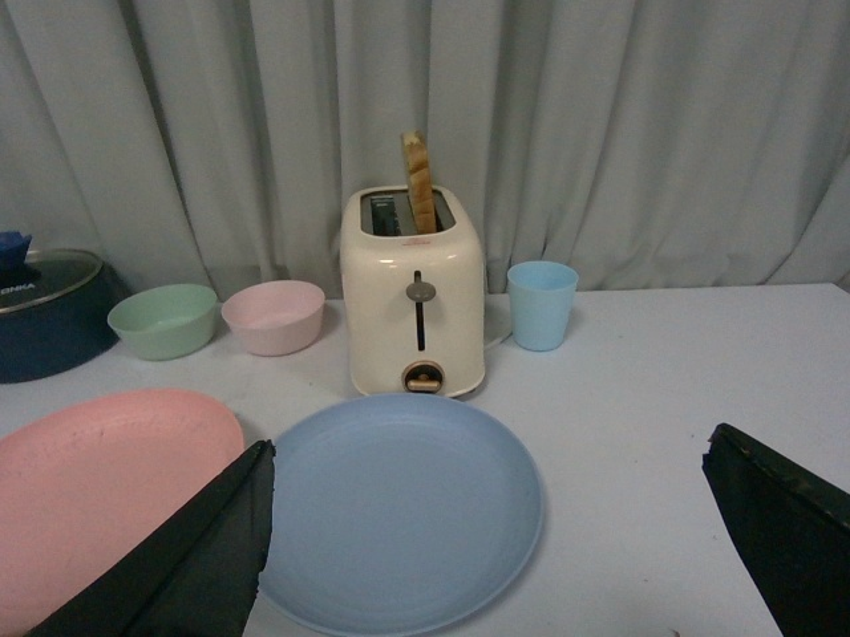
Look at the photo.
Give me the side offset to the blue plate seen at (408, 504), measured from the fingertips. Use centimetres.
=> Left: 2 centimetres.
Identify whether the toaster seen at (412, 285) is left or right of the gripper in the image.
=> Left.
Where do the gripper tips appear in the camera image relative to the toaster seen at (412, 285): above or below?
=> Below.
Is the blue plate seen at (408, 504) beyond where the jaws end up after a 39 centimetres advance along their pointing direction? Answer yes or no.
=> No.
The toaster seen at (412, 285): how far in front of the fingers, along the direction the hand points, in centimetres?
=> About 32 centimetres.
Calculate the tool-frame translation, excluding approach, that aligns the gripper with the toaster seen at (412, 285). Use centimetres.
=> Left: 2 centimetres, then down: 12 centimetres.
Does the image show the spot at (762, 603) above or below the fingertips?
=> Below.
